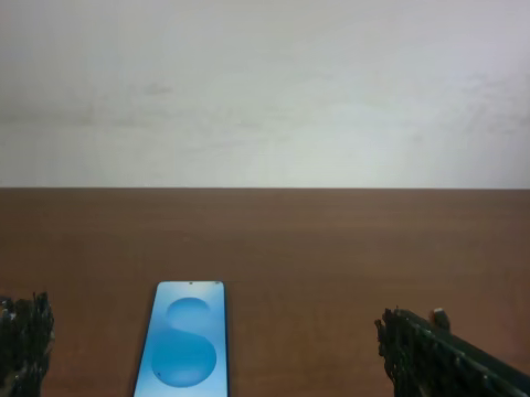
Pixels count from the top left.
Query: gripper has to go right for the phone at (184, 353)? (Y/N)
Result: N.
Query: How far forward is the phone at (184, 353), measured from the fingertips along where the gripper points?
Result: Looking down the gripper's axis, the fingertips are behind the phone at (184, 353) by 0.147 m.
